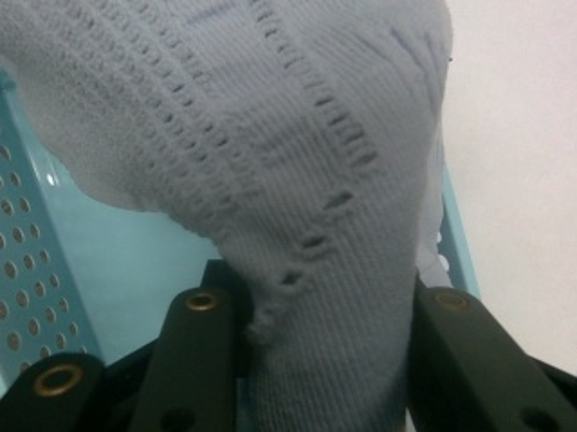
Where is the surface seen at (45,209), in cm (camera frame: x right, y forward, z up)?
(-14.5, 22.3, 0.4)

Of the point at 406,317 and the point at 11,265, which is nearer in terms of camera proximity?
the point at 406,317

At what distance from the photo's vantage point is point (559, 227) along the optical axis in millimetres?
288

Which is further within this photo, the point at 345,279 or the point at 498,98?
the point at 498,98

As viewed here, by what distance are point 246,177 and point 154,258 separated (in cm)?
18.8

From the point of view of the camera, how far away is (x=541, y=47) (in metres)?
0.27

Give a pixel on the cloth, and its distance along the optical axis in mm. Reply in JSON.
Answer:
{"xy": [260, 162], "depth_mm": 69}

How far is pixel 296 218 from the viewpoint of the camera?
0.226 feet

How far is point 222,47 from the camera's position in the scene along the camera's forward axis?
0.07m

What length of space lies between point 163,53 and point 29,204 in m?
0.19

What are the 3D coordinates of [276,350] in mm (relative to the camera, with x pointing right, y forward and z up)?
(-2, 73, -25)

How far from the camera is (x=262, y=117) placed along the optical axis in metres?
0.07

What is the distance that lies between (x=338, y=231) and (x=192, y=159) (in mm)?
29

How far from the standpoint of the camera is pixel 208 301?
7.5 cm

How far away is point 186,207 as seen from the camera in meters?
0.07

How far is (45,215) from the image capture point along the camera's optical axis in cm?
22.2

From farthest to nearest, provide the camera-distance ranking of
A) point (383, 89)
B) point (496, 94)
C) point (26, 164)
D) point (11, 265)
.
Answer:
point (496, 94), point (26, 164), point (11, 265), point (383, 89)

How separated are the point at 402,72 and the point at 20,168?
0.22 meters
